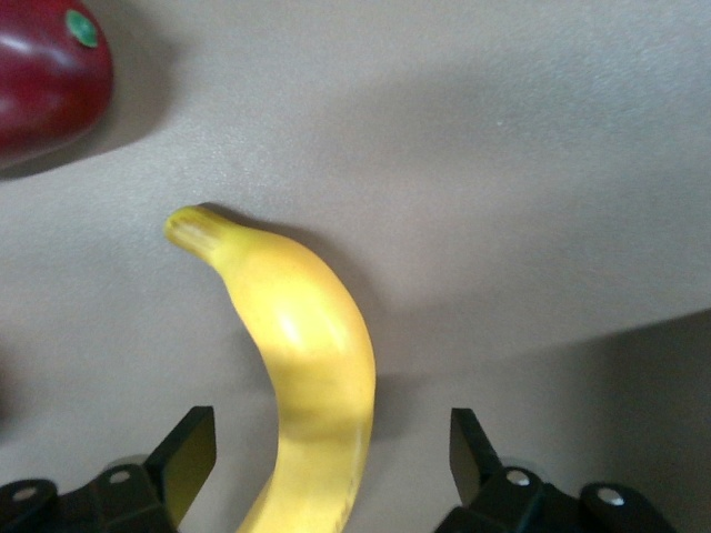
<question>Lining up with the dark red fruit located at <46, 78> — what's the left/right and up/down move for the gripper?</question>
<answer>Left 7.7 cm / up 12.0 cm.</answer>
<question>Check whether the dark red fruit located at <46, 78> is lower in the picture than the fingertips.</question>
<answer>No.</answer>
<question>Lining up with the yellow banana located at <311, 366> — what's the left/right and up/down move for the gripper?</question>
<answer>Left 0.6 cm / up 3.1 cm.</answer>
